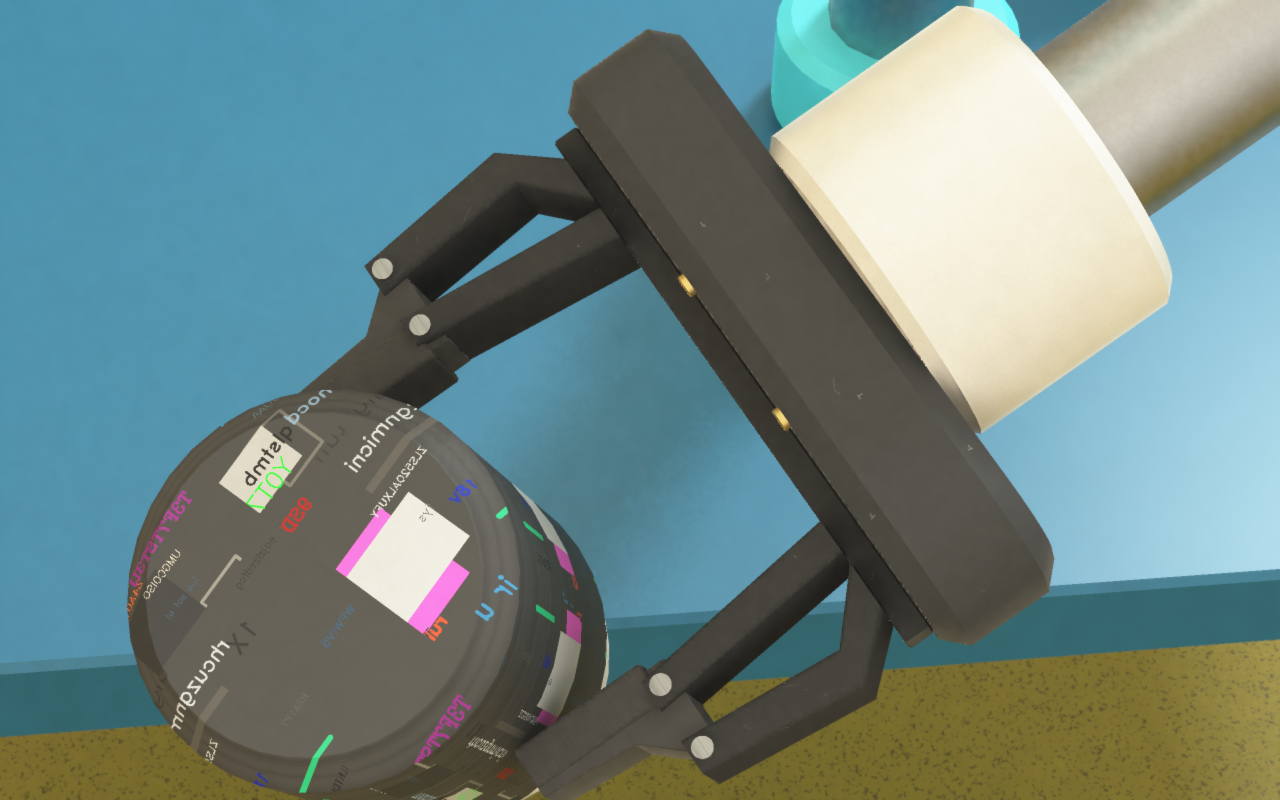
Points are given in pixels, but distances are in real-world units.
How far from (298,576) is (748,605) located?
0.090 meters

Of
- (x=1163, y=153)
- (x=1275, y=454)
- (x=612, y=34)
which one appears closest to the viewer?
(x=1163, y=153)

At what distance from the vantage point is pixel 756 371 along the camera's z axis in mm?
543

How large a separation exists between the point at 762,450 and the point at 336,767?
0.244 meters

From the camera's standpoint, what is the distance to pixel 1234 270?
781 millimetres

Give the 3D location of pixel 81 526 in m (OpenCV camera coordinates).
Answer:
(-0.143, 0.032, 0.705)

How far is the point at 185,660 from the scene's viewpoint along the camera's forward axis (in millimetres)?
517

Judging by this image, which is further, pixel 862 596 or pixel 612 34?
pixel 612 34

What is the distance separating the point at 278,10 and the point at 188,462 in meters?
0.347

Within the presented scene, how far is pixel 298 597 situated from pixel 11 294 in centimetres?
27.8

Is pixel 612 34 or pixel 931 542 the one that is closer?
pixel 931 542

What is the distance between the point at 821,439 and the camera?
535mm

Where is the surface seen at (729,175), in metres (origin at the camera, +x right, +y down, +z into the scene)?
(0.018, -0.045, 0.549)

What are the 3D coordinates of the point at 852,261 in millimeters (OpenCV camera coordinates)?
(42, -27, 537)

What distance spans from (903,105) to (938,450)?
0.224 ft

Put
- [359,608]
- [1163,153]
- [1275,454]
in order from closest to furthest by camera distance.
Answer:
[359,608] < [1163,153] < [1275,454]

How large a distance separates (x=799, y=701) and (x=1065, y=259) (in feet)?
0.329

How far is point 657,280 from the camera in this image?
56.9 cm

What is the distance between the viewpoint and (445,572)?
511 mm

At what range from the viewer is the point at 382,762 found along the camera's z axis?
509 mm

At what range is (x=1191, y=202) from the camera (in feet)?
2.626

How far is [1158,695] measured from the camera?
5.256ft
